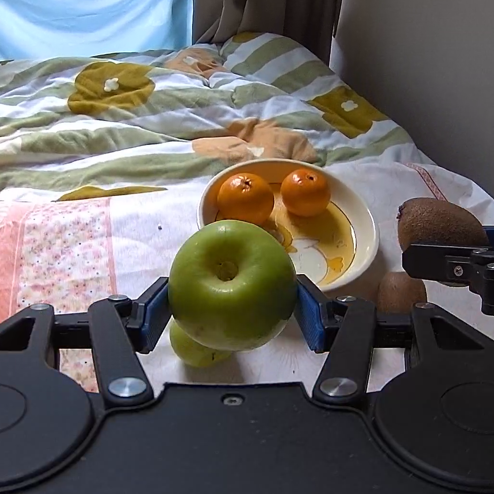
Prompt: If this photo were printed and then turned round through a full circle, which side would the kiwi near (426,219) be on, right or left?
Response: Right

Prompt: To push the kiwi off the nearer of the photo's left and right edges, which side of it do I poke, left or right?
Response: Left

